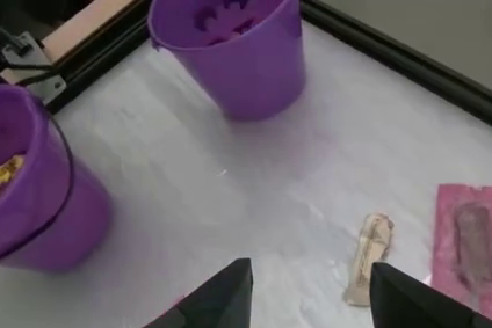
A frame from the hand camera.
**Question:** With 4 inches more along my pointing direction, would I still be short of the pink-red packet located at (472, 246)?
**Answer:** yes

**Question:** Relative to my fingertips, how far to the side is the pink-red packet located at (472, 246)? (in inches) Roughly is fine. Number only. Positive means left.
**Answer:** -6

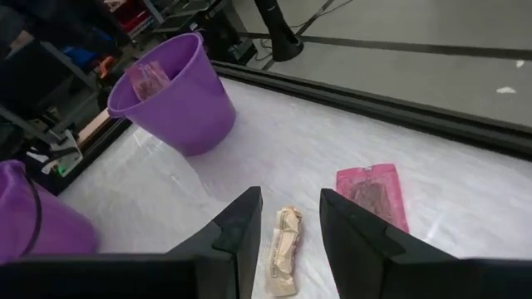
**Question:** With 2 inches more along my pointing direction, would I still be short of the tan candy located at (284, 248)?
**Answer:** yes

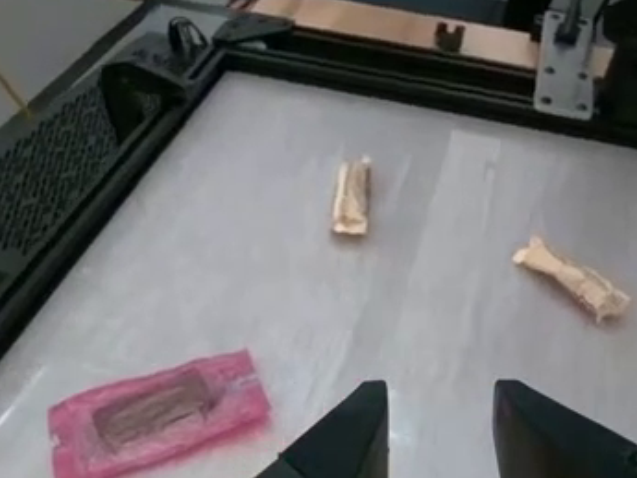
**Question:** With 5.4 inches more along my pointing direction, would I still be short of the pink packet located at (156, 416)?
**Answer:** yes

